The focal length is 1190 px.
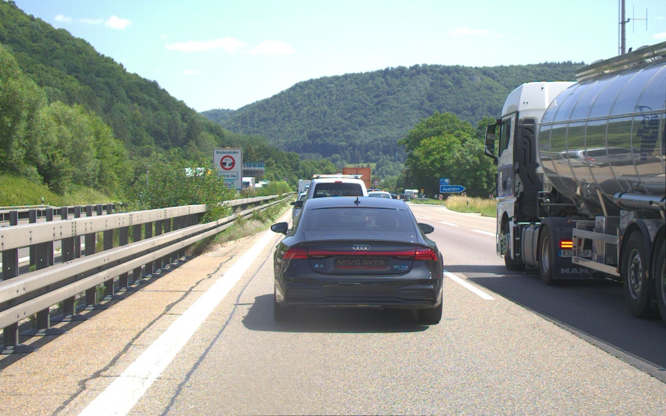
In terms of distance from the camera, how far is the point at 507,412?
26.7ft

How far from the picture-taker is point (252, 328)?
1276cm

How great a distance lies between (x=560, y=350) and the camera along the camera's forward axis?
1128 cm

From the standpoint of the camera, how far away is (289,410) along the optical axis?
8223 mm

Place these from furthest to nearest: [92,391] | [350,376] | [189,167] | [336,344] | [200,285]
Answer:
[189,167]
[200,285]
[336,344]
[350,376]
[92,391]

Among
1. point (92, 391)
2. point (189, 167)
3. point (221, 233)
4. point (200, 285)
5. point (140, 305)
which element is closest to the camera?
point (92, 391)

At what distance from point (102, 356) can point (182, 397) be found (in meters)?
2.11

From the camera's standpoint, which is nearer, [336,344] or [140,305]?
[336,344]

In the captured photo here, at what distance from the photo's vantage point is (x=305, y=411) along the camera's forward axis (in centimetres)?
813

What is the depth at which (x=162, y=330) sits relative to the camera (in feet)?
41.3

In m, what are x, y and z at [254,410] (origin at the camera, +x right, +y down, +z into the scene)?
(-0.53, 1.42, 8.18)

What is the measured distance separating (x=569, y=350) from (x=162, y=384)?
13.4 ft

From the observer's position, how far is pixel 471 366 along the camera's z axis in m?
10.3

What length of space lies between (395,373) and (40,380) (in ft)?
9.36

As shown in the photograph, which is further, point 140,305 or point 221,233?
point 221,233

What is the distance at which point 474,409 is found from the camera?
8.20 m

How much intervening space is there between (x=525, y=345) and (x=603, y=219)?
7785 millimetres

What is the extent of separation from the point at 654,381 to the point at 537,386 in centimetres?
101

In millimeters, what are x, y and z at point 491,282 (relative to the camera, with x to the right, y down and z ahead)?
(2679, 1298, 19808)

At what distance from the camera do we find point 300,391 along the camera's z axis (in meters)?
8.90

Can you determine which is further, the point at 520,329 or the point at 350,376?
the point at 520,329

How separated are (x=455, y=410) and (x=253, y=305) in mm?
7376

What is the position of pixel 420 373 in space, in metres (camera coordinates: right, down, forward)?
(0.74, 1.40, 9.84)
